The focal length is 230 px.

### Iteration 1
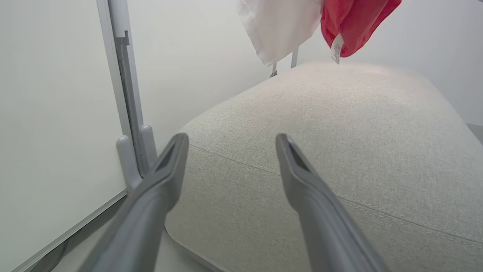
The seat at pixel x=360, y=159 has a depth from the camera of thirty-two centimetres.
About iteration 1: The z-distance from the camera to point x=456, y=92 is ninety-seven centimetres.
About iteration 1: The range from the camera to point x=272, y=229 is thirty-three centimetres.

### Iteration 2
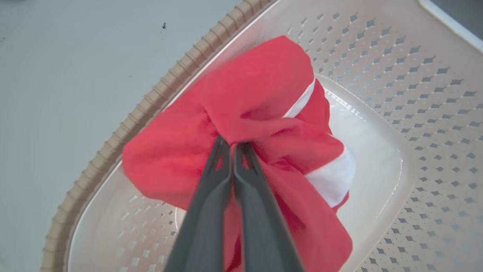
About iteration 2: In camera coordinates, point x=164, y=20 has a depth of thirty centimetres.

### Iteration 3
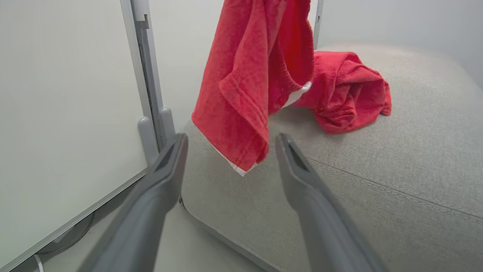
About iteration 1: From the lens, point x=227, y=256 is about forty centimetres away.

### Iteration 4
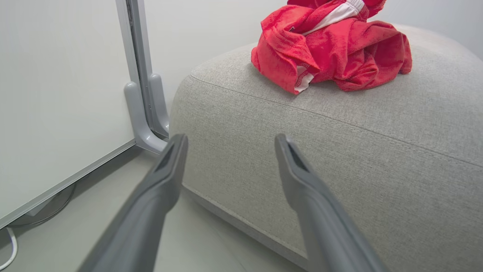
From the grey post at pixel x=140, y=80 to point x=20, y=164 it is thirty-two centimetres.
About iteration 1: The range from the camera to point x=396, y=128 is thirty-nine centimetres.
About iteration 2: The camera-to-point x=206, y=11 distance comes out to twenty-nine centimetres.
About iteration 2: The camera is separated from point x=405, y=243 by nineteen centimetres.
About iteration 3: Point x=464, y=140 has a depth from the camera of thirty centimetres.
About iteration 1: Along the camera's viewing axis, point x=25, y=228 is forty-five centimetres out.
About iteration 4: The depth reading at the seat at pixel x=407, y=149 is twenty-four centimetres.
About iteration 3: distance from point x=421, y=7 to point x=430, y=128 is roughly ninety-four centimetres
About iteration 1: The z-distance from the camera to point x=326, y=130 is thirty-eight centimetres.
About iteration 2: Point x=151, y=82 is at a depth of twenty-nine centimetres.
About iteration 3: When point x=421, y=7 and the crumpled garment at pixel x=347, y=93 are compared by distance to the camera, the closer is the crumpled garment at pixel x=347, y=93.
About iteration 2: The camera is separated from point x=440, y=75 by sixteen centimetres.
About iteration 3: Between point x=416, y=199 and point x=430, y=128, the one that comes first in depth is point x=416, y=199.
